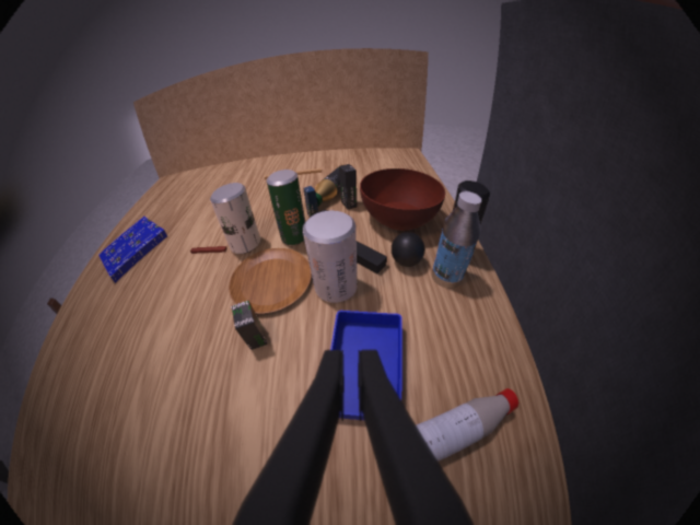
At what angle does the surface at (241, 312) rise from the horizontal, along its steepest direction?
0 deg.

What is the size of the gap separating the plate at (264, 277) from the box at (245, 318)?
0.5 inches.

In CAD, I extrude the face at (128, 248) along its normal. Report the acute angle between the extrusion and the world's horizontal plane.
90 deg.

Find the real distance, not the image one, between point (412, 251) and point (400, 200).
8.1 inches.

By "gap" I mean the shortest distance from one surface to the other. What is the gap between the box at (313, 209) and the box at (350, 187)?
2.5 inches.

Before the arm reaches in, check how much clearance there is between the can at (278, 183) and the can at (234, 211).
1.6 inches.

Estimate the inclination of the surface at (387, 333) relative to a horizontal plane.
0 deg.

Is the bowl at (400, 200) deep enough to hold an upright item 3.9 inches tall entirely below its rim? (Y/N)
N.

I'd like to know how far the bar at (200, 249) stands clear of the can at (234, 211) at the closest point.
0.3 inches.

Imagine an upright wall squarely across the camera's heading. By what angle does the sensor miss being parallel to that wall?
45 deg.

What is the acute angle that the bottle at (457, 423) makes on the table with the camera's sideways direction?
17 deg.

